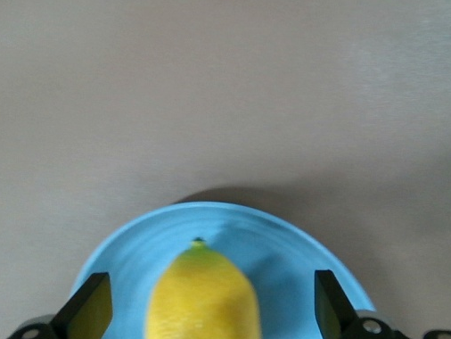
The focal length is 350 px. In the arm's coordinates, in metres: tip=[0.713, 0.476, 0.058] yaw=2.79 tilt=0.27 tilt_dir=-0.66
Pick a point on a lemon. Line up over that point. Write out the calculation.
Lemon: pixel (203, 314)
Spot straight below the gripper: (215, 273)
Gap right in the image ≈ -0.002 m
Gap up in the image ≈ -0.015 m
Image right, in the arm's axes = (cos(yaw), sin(yaw)) = (cos(2.79), sin(2.79)) = (-0.939, 0.344)
Image up, in the arm's axes = (-sin(yaw), cos(yaw)) = (-0.344, -0.939)
Move = gap right × image right + gap up × image up = -0.002 × (-0.939, 0.344) + (-0.015) × (-0.344, -0.939) = (0.007, 0.013) m
New position = tip + move = (0.713, 0.476) + (0.007, 0.013) = (0.720, 0.489) m
Distance to move = √(0.007² + 0.013²) = 0.015 m
Lined up before the move (within 0.02 m)? 0.015 < 0.02, so yes
